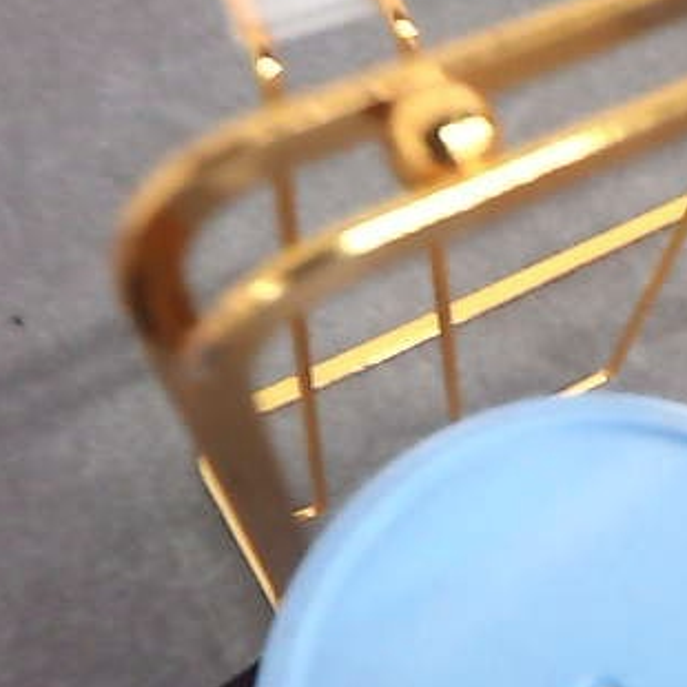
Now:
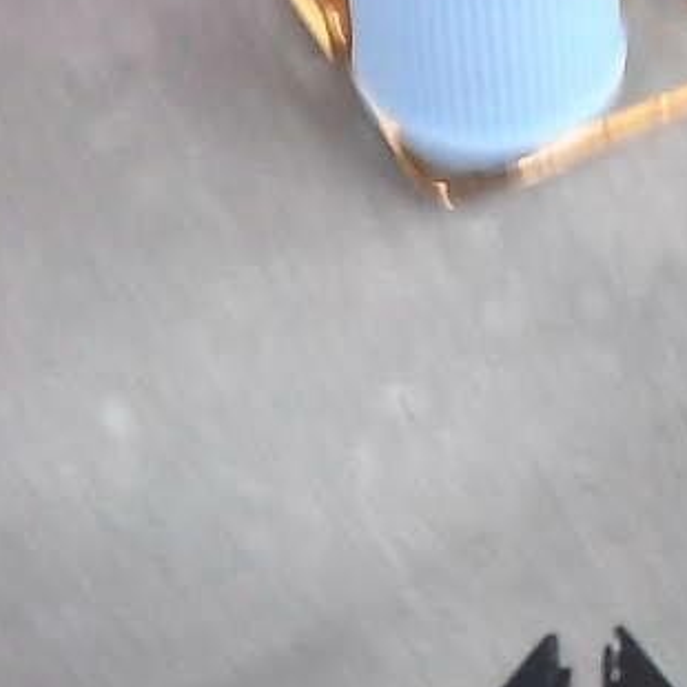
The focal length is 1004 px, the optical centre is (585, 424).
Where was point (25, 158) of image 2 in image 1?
out of view
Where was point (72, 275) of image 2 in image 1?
out of view
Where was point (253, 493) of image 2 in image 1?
out of view
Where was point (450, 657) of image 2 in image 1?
out of view
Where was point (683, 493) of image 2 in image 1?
out of view
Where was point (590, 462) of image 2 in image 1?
out of view
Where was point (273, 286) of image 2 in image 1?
out of view
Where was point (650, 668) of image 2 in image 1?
on the gripper
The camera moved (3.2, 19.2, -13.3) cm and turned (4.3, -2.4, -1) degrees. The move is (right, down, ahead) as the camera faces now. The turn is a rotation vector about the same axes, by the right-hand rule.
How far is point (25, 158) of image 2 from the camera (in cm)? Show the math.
In image 1: out of view, so can't triangulate
Depth by eye ~ 33.0 cm
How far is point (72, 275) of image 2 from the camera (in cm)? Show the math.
In image 1: out of view, so can't triangulate
Depth by eye ~ 31.1 cm
